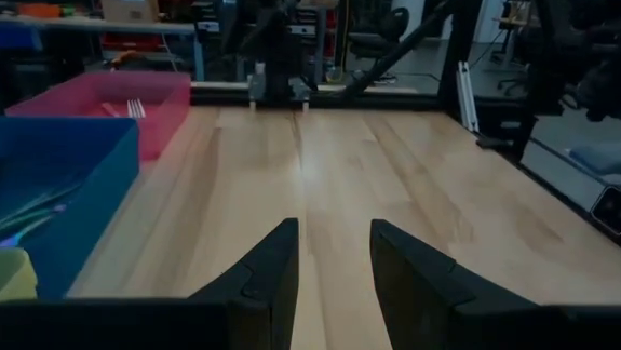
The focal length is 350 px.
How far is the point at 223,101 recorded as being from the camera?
2.325 feet

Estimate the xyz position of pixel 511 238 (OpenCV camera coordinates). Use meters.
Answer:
(0.216, 0.068, 0.373)

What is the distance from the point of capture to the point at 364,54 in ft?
10.667

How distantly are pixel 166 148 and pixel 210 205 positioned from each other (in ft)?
0.581

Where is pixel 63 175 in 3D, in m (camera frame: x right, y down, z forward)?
(-0.310, 0.001, 0.435)

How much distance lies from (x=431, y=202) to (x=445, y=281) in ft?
1.257

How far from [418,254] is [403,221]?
32.4 cm

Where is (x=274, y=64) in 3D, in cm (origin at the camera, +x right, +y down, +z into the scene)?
(-7.1, -21.9, 69.4)

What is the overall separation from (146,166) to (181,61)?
284.0 centimetres

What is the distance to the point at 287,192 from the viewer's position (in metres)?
0.433

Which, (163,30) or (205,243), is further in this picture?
(163,30)

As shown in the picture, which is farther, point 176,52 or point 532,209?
point 176,52

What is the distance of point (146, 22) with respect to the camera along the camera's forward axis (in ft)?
7.739

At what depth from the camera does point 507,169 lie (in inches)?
20.66

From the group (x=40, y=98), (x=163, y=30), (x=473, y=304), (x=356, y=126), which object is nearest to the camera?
(x=473, y=304)

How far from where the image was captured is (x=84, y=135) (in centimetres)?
44.9

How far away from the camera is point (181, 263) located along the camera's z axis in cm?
31.7

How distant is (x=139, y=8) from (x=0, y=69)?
995 mm

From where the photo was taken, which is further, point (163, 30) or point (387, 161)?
point (163, 30)

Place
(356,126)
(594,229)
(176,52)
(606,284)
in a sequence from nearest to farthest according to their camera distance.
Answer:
(606,284) < (594,229) < (356,126) < (176,52)

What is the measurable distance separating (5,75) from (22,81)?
0.095m

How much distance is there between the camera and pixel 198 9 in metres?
2.443

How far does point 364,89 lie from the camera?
0.720m
